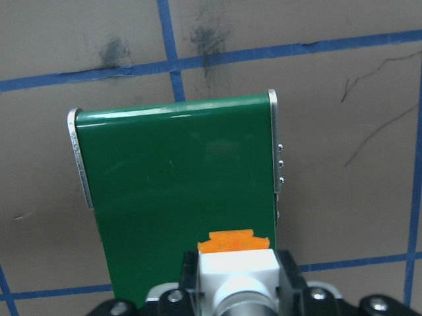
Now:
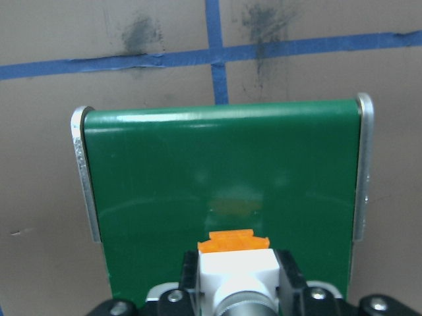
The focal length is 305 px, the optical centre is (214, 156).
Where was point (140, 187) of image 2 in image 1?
[121, 165]
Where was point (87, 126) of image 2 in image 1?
[79, 123]
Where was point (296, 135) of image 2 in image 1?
[228, 120]
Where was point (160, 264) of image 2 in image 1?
[139, 222]
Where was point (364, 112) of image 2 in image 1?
[271, 101]
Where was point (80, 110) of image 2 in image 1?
[73, 111]
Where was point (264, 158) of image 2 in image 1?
[207, 137]
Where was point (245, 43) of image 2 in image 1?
[194, 55]
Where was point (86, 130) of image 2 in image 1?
[79, 126]
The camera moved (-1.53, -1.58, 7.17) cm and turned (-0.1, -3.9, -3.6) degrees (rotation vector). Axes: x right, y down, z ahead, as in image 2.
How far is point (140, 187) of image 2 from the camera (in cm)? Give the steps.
In image 1: (121, 165)
Lens distortion: small
Corrected for the turn = (121, 165) rotated by (0.1, 3.9, 3.6) degrees = (143, 159)
Disparity in y = 159 - 187 = -28 px
Pixels from centre = 159 - 156 = 3 px
Depth = (focal length * move down - pixels from centre * move ahead) / disparity = (305 * (-1.58) - 3 * 7.17) / (-28) = (-481.9 - 21.51) / (-28) = -503.41 / (-28) = 18.0 cm
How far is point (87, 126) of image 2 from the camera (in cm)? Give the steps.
In image 1: (79, 123)
Lens distortion: small
Corrected for the turn = (79, 123) rotated by (0.1, 3.9, 3.6) degrees = (105, 116)
Disparity in x = 105 - 87 = 18 px
Pixels from centre = 105 - 214 = -109 px
Depth = (focal length * move right - pixels from centre * move ahead) / disparity = (305 * (-1.53) - (-109) * 7.17) / 18 = (-466.65 - (-781.53)) / 18 = 314.88 / 18 = 17.5 cm
